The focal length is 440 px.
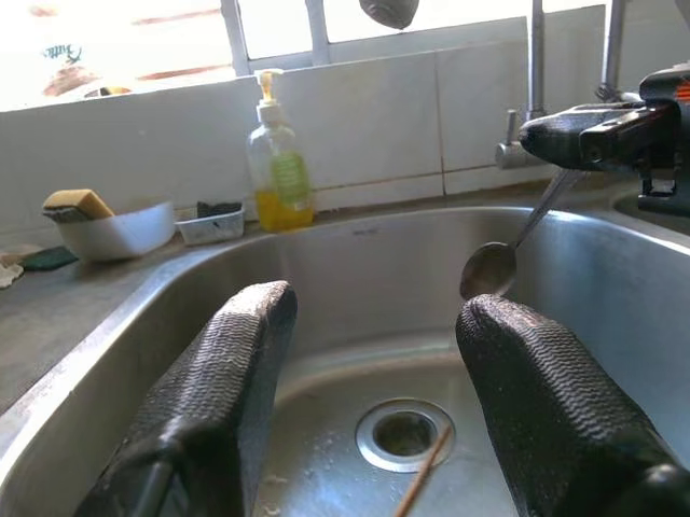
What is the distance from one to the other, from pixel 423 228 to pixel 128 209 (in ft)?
1.26

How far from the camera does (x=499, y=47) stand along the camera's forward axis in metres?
0.54

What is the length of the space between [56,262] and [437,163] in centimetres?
48.4

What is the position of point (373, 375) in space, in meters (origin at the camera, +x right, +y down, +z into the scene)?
(0.033, 0.149, 0.553)

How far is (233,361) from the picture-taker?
65 mm

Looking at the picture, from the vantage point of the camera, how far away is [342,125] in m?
0.56

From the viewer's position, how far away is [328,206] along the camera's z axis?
589mm

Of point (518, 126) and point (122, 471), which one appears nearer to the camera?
point (122, 471)

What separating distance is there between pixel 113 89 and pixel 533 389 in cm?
80.6

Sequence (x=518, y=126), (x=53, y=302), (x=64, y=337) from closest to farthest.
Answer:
(x=64, y=337), (x=53, y=302), (x=518, y=126)

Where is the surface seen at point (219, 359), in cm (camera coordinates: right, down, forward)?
(-1.9, 1.5, 6.5)

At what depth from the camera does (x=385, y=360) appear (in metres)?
0.56

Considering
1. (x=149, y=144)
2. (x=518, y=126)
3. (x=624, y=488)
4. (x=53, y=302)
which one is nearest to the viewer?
(x=624, y=488)

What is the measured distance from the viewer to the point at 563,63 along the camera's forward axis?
1.783 feet

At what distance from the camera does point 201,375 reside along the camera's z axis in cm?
6.3

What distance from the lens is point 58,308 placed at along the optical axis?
0.39 meters

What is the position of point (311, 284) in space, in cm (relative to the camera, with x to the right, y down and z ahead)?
(-4.5, 3.5, 54.6)

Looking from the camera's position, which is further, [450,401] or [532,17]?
[450,401]

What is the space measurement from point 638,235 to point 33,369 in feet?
1.55

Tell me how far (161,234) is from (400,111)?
1.079ft

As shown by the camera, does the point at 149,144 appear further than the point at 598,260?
Yes

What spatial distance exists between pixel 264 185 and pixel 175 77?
0.29 meters

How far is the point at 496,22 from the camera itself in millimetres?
583
